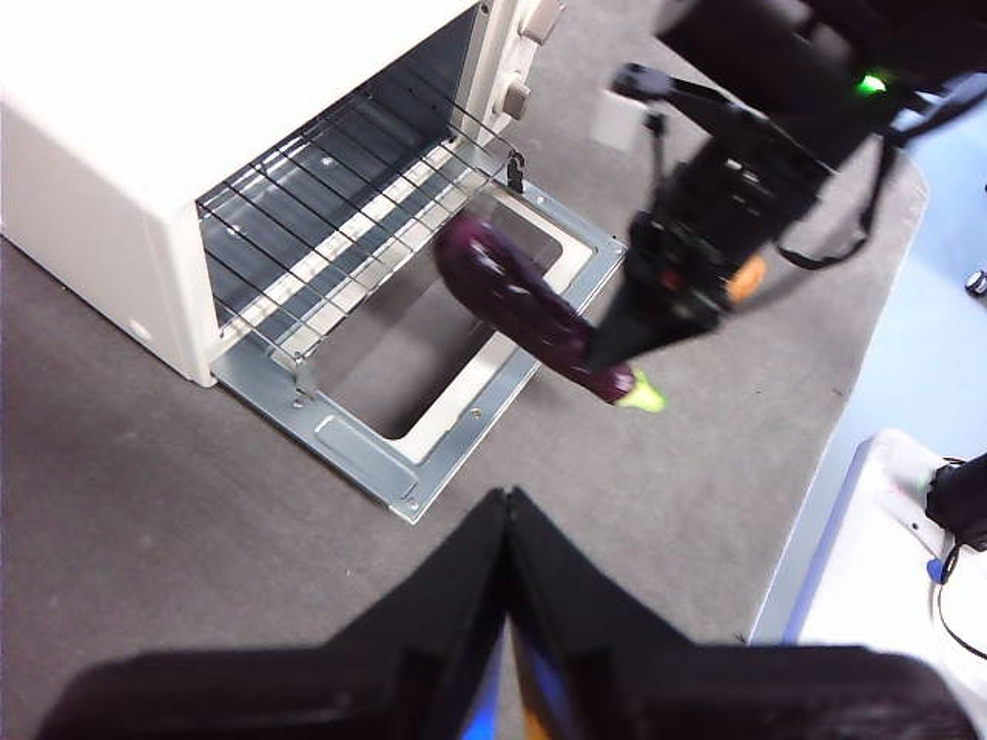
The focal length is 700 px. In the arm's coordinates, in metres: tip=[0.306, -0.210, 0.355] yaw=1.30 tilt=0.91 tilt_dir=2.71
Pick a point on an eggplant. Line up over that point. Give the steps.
Eggplant: pixel (488, 273)
Going straight down, the gripper lands at: (387, 716)
Offset right in the picture ≈ 0.026 m
Offset up in the picture ≈ 0.200 m
Picture right, in the arm's axes = (cos(yaw), sin(yaw)) = (cos(1.30), sin(1.30)) = (0.267, 0.964)
Picture up, in the arm's axes = (-sin(yaw), cos(yaw)) = (-0.964, 0.267)
Move = offset right · picture right + offset up · picture up = 0.026 · (0.267, 0.964) + 0.200 · (-0.964, 0.267) = (-0.186, 0.078) m
Target = tip + move = (0.306, -0.210) + (-0.186, 0.078) = (0.120, -0.132) m
Length of the move = √((-0.186)² + 0.078²) = 0.202 m
Lined up already (within 0.02 m)? 0.202 ≥ 0.02, so no
